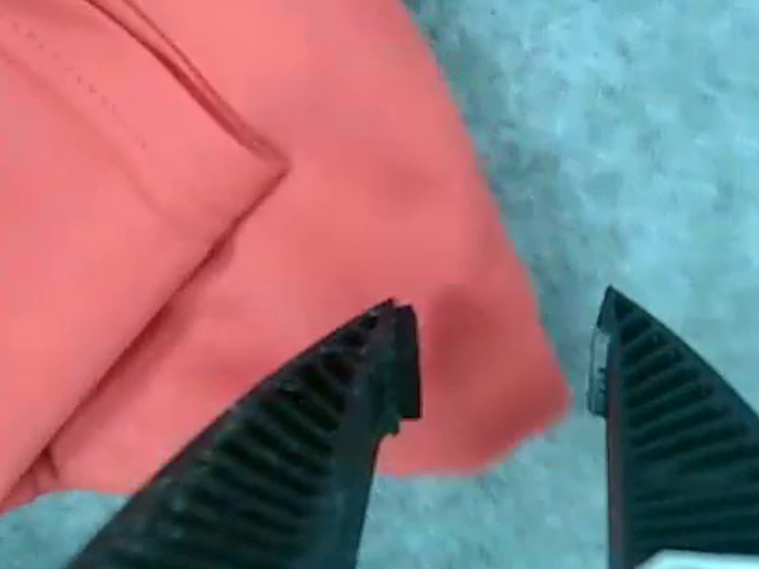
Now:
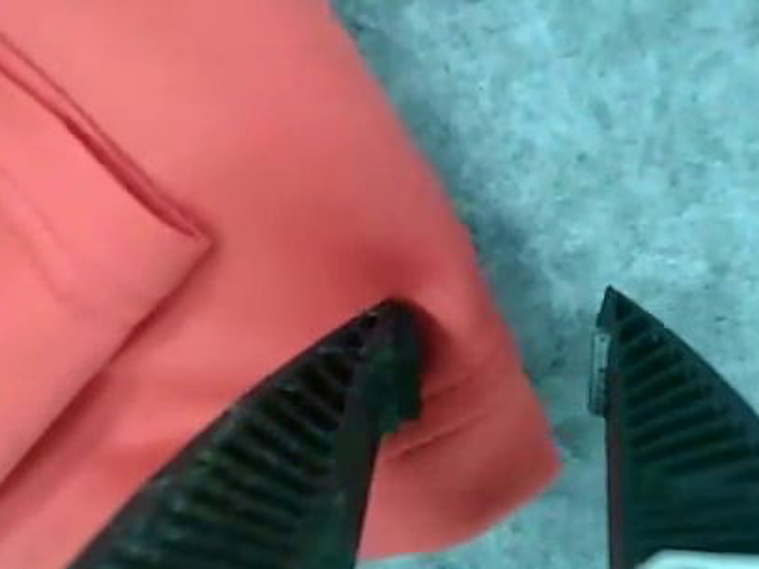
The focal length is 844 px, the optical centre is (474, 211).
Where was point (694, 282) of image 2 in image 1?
[704, 201]
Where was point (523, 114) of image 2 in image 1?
[558, 53]
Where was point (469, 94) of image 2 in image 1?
[512, 35]
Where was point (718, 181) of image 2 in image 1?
[723, 109]
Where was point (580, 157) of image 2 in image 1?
[607, 91]
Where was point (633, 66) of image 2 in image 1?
[651, 9]
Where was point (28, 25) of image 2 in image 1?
out of view
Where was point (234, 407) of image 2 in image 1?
on the gripper
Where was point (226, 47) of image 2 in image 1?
out of view
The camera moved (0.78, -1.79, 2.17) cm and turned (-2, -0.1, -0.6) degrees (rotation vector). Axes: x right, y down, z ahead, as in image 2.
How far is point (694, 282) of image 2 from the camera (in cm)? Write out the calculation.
In image 1: (704, 201)
Lens distortion: small
Without the rotation = (704, 201) rotated by (2, 0.1, 0.6) degrees = (706, 174)
Parallax in y = 174 - 282 = -108 px
Pixels from centre = 174 - 211 = -37 px
Depth = (focal length * move down - pixels from centre * move ahead) / parallax = (844 * (-1.79) - (-37) * 2.17) / (-108) = (-1510.76 - (-80.29)) / (-108) = -1430.47 / (-108) = 13.2 cm
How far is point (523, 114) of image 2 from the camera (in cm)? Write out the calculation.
In image 1: (558, 53)
Lens distortion: small
Without the rotation = (558, 53) rotated by (2, 0.1, 0.6) degrees = (562, 23)
Parallax in y = 23 - 114 = -91 px
Pixels from centre = 23 - 211 = -188 px
Depth = (focal length * move down - pixels from centre * move ahead) / parallax = (844 * (-1.79) - (-188) * 2.17) / (-91) = (-1510.76 - (-407.96)) / (-91) = -1102.8 / (-91) = 12.1 cm
